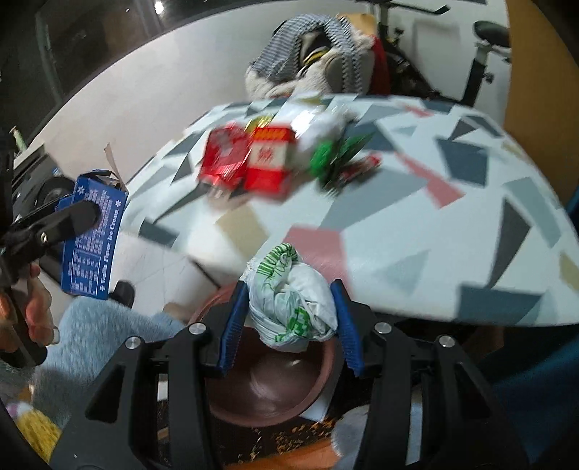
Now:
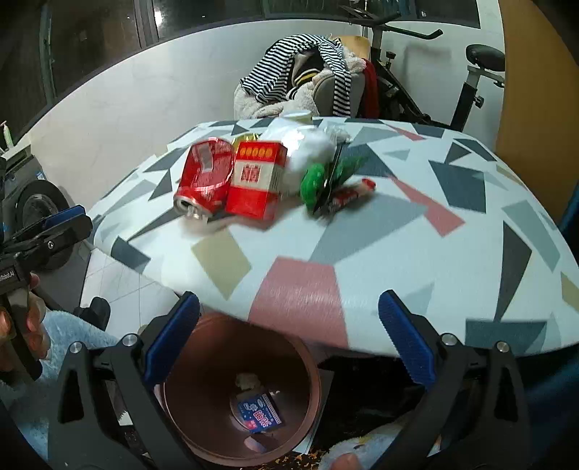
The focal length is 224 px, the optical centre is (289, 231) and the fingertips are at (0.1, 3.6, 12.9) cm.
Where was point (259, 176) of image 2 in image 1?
[273, 156]
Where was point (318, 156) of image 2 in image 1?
[326, 136]
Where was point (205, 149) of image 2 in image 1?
[222, 135]
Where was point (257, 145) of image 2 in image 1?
[270, 130]
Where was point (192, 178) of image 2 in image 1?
[212, 161]
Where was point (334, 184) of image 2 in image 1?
[341, 160]
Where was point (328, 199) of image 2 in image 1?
[336, 174]
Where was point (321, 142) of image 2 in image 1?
[327, 124]
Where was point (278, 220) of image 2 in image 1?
[292, 193]
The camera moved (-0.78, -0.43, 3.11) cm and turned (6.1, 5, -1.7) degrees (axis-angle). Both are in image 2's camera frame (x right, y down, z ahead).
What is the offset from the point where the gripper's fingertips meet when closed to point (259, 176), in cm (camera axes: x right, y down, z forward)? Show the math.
In image 1: (273, 156)
Lens distortion: small
Corrected for the turn = (273, 156) rotated by (-6.1, -5, 1.7) degrees = (256, 180)
Shift in y = 180 − 176 = 4 px, too small to triangulate
Depth ≈ 23.8 cm
Right of the camera ≈ -3.3 cm
Down from the camera ≈ -6.1 cm
Offset = (right, down, depth) − fingertips = (-3.3, -6.1, 23.8) − (0.1, 3.6, 12.9) = (-3.4, -9.7, 10.9) cm
Would closing now pinch that exact spot? no
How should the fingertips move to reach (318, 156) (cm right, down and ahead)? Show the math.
In image 1: (326, 136)
Lens distortion: too large to triangulate
Depth ≈ 26.0 cm
Right of the camera ≈ 3.6 cm
Down from the camera ≈ -9.2 cm
Offset = (right, down, depth) − fingertips = (3.6, -9.2, 26.0) − (0.1, 3.6, 12.9) = (3.5, -12.8, 13.1) cm
Would closing now pinch that exact spot? no
